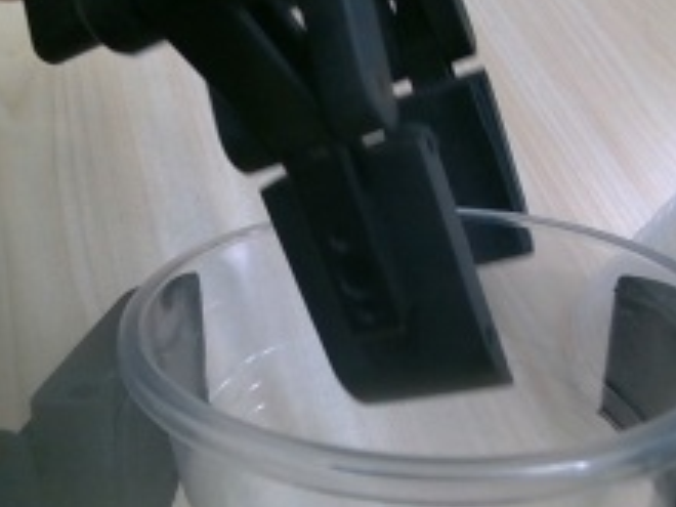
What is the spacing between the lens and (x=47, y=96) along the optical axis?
9.61 inches

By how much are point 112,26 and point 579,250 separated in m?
0.087

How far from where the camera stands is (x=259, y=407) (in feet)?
0.444

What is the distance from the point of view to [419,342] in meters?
0.077

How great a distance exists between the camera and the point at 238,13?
2.67 inches

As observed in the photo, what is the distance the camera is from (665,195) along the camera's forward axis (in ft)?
0.997

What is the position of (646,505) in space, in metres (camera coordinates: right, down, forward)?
(0.034, 0.028, 0.071)

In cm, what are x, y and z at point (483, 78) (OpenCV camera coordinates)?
(2.9, -3.4, 13.1)

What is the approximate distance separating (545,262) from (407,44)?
50 millimetres

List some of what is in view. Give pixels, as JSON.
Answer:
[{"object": "single clear plastic cup", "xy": [437, 450]}]

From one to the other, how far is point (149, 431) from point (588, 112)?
0.302 meters

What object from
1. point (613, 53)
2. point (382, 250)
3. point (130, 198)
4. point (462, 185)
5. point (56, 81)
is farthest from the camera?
point (613, 53)

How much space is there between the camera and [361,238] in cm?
8.8

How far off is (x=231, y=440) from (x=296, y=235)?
34 mm

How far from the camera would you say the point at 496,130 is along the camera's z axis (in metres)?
0.129

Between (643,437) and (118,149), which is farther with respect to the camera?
(118,149)

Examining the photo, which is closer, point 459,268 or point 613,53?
point 459,268

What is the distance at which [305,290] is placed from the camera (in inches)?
3.74
